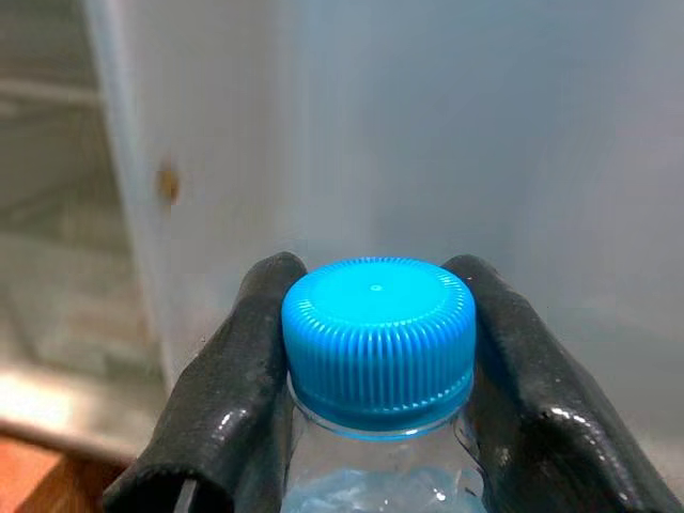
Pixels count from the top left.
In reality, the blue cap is 2.9 centimetres wide.
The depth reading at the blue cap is 6.1 centimetres.
